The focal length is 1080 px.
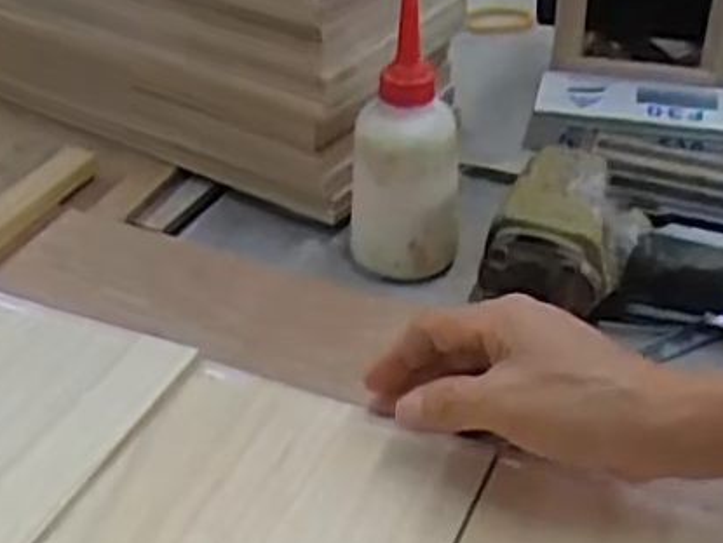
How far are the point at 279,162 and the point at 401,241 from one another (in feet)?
0.309

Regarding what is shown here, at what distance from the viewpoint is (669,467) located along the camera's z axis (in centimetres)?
41.4

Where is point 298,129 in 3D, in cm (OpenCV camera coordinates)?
(-3.5, -8.0, 61.4)

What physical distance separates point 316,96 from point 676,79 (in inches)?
11.14

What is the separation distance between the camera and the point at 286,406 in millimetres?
501

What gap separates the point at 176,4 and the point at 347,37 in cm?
10.8

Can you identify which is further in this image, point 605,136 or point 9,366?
point 605,136

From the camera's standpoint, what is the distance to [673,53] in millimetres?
768

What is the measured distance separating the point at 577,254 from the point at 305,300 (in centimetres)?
14.7

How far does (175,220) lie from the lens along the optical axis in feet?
2.255

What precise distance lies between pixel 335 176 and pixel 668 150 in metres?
0.205

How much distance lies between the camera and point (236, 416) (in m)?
0.498

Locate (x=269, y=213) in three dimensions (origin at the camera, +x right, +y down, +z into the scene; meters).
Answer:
(-0.057, -0.036, 0.671)

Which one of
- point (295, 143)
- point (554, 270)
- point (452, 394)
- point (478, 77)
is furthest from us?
point (478, 77)

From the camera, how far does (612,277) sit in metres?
0.557

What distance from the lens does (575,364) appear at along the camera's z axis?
41.0 cm

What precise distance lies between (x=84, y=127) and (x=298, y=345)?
0.884 feet

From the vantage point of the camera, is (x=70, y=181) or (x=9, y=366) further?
(x=70, y=181)

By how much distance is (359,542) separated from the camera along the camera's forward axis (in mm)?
437

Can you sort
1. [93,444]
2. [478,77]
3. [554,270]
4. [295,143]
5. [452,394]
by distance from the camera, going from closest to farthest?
[452,394]
[93,444]
[554,270]
[295,143]
[478,77]

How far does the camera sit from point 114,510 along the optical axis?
17.97 inches

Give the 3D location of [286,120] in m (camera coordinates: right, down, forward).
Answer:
(-0.042, -0.085, 0.616)

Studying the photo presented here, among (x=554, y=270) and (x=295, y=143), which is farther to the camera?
(x=295, y=143)
